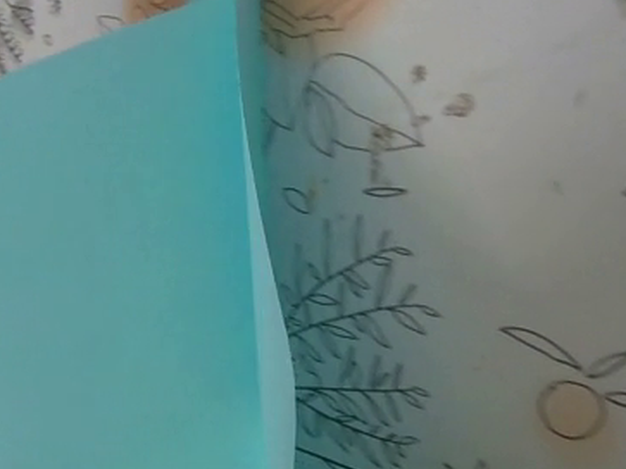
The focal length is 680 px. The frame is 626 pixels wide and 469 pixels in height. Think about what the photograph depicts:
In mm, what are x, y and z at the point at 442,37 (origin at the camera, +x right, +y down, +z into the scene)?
(19, -29, 103)

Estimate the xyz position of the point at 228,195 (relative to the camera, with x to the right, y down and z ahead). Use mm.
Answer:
(-15, -7, 117)

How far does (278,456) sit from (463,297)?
40mm

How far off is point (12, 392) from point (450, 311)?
0.07 m

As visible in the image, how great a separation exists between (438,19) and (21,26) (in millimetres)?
137

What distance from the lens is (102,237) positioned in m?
0.11

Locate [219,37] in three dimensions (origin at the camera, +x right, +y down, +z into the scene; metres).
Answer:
(-0.016, -0.033, 0.117)

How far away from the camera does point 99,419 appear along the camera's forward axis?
0.11 meters

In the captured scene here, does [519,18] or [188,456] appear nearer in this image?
[519,18]

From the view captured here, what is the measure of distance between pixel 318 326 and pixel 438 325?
0.080 feet

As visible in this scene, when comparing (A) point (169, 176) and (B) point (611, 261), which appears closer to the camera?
(B) point (611, 261)

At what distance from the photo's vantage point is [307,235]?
12.1cm

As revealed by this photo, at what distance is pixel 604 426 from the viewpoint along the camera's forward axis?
8.8 cm

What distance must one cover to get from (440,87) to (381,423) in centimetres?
5.4

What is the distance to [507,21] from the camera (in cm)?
9.6

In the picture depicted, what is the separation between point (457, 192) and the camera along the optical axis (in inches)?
4.00

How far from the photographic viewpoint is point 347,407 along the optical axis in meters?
0.12

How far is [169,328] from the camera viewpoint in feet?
0.37

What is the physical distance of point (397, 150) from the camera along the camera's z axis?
0.356 ft
